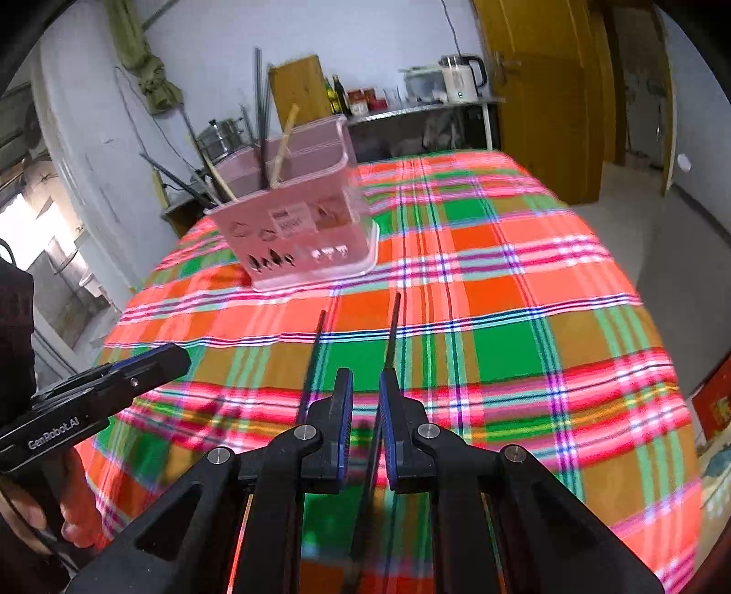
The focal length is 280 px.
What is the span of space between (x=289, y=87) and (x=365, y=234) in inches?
60.75

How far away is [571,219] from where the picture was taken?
0.23 meters

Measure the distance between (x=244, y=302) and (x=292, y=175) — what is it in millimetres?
144

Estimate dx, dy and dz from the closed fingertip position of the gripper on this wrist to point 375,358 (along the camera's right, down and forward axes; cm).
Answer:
(0.8, 0.1, 7.1)

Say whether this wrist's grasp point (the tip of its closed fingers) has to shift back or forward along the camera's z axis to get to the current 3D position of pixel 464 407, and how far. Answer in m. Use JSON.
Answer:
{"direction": "forward", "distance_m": 0.025}

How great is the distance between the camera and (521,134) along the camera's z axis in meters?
1.11

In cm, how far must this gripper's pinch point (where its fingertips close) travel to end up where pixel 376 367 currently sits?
6.7

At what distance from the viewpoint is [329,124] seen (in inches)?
9.71

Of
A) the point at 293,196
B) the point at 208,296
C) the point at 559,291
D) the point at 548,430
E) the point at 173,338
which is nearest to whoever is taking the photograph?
the point at 548,430

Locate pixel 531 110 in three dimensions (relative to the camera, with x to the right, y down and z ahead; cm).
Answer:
(88.4, -103.0, 100.4)

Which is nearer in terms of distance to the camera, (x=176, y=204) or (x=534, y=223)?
(x=534, y=223)

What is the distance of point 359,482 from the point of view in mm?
140

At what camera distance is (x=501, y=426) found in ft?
0.46

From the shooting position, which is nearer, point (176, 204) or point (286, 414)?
point (286, 414)

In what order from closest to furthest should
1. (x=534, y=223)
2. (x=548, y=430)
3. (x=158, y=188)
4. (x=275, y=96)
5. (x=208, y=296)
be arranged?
1. (x=548, y=430)
2. (x=534, y=223)
3. (x=208, y=296)
4. (x=158, y=188)
5. (x=275, y=96)

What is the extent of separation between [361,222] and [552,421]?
225mm

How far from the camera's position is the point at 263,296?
0.951 feet

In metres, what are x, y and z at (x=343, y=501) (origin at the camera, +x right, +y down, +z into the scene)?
(-0.012, 0.112, 0.134)

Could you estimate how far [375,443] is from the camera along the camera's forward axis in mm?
156

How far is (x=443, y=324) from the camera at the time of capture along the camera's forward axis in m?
0.20

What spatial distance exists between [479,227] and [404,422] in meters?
0.24

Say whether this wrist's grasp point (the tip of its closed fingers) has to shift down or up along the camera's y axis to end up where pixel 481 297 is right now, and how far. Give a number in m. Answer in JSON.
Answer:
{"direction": "up", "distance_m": 0.044}

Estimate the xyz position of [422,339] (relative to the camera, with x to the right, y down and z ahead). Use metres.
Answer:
(0.043, 0.024, 0.199)

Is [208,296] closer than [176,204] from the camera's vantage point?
Yes

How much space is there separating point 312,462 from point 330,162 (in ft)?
0.80

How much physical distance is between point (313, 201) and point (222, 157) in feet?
4.28

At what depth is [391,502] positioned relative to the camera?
127 millimetres
